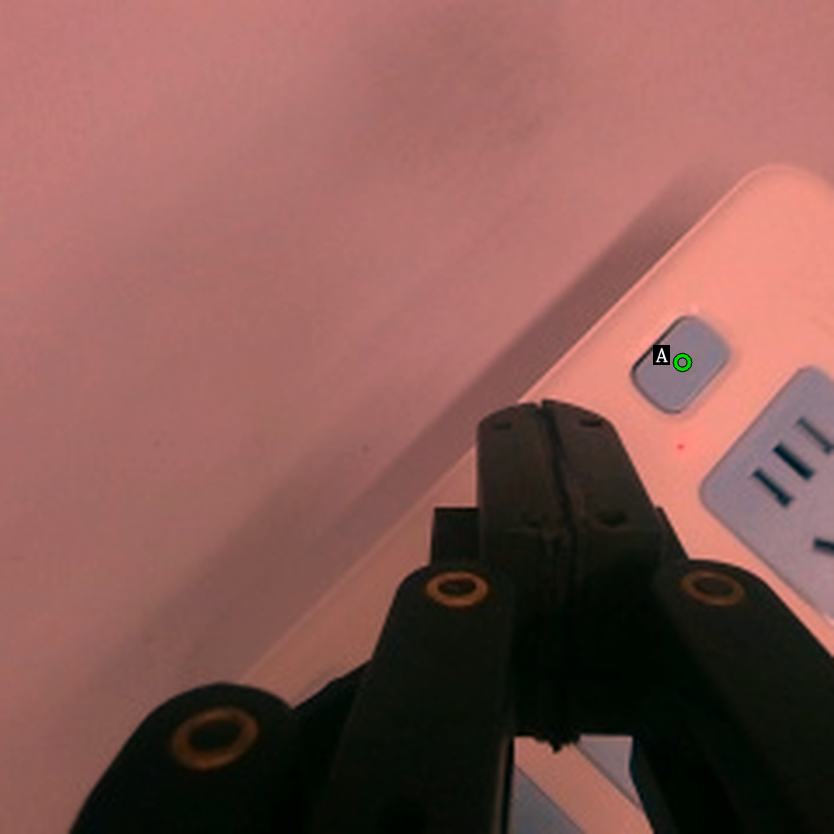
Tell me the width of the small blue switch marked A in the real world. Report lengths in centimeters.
1
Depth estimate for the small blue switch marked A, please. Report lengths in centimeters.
13
